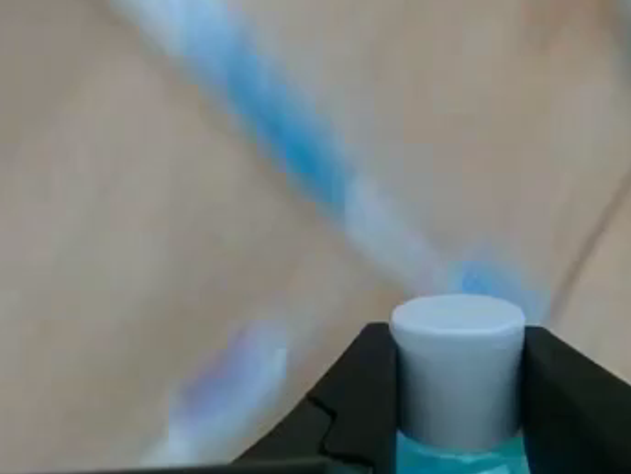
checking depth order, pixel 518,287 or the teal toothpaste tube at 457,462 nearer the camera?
the teal toothpaste tube at 457,462
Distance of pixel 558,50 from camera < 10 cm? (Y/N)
N
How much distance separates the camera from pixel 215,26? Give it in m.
approx. 0.187 m
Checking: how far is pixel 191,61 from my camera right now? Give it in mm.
approx. 185 mm
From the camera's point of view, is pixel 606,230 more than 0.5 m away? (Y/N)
N
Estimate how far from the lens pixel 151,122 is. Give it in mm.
approx. 182 mm
